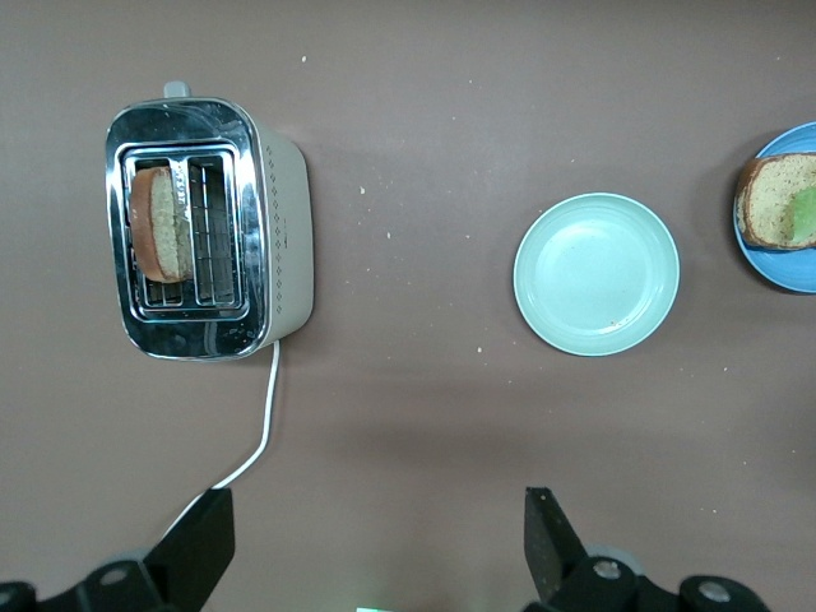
Is the slice at (160, 226) on the gripper's right or left side?
left
Need the left-right offset of the silver toaster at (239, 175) wrt the fingertips. Measure in meters.
0.149 m left
How much more must the gripper move forward for its fingers to be level with the silver toaster? Measure in meters.
0.303 m
In the gripper frame, where vertically is the silver toaster compared with the gripper's line of pointing? Measure in meters.
0.161 m up
